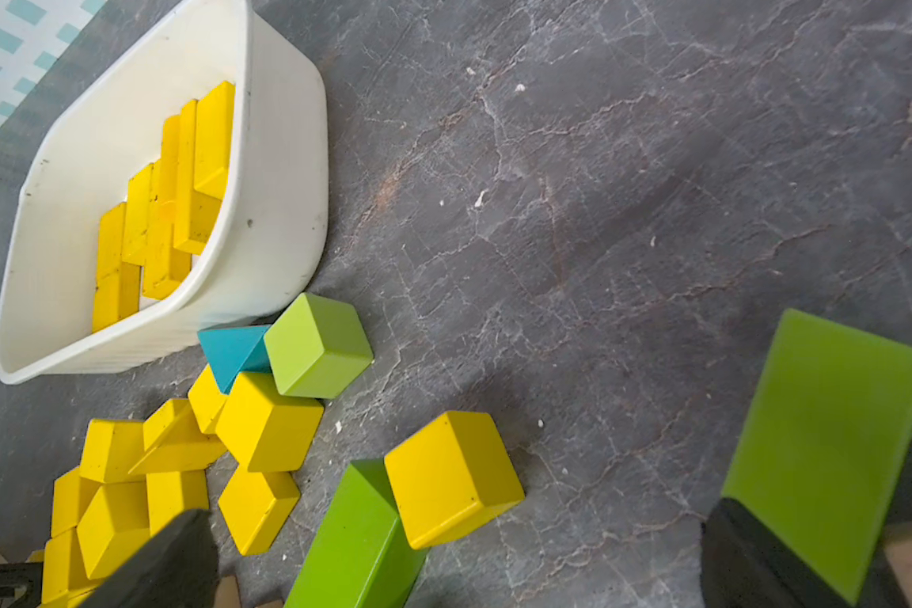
- If the gripper moved sideways into the green block @ (836, 405), which side of the gripper, left or right, would lead into the contact, as the camera sees it?
- Right.
- Should the operator aim the camera further right or left to push the green block @ (836, 405) out of the frame sooner?
- Left.
- When rendering a z-buffer whose values increase with distance from the camera, which has the larger value, the yellow block @ (255, 501) or the green block @ (836, 405)?
- The yellow block.
- To drag the yellow block @ (255, 501) away from the yellow cube @ (456, 484), should I pull it leftward in the picture?
- Yes.
- If the yellow block @ (255, 501) were moved slightly leftward in the frame, would it get farther from the yellow cube @ (456, 484) in the image?
- Yes.
